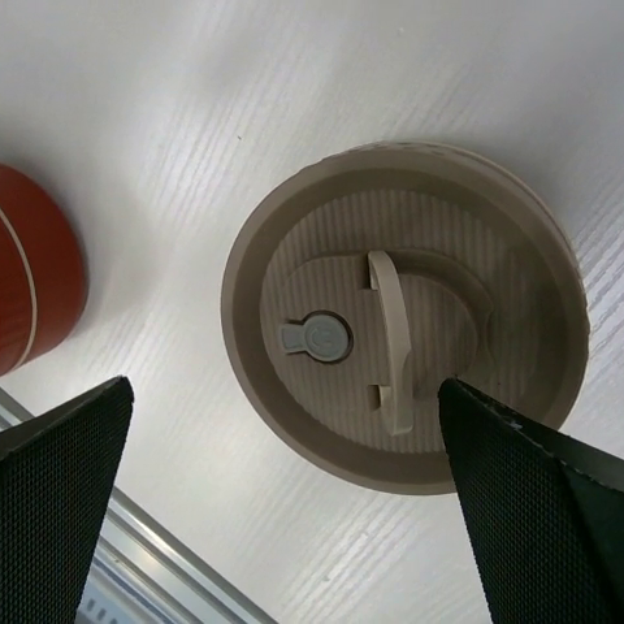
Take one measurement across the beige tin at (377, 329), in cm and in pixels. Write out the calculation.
Actual size: about 11.5 cm
Edge pixels: (253, 404), (555, 224)
Size in pixels = sqrt((555 - 253)^2 + (404 - 224)^2) = 352 px
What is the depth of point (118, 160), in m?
0.251
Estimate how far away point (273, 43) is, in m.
0.205
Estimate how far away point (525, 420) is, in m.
0.109
